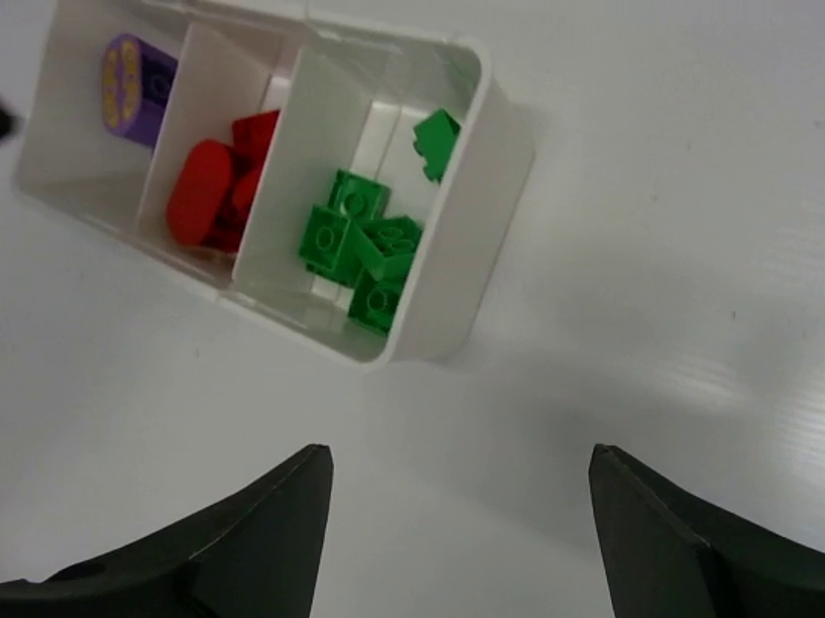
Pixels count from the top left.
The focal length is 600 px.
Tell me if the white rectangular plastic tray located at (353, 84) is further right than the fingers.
No.
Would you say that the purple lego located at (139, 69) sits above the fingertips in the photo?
Yes.
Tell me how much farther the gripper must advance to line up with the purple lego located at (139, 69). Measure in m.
About 0.292 m.
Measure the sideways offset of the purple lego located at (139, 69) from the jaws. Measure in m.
Left by 0.193 m.
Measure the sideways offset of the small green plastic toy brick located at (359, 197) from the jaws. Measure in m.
Left by 0.060 m.
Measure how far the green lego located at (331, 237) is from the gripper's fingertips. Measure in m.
About 0.218 m.
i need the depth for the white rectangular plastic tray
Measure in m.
About 0.337 m.
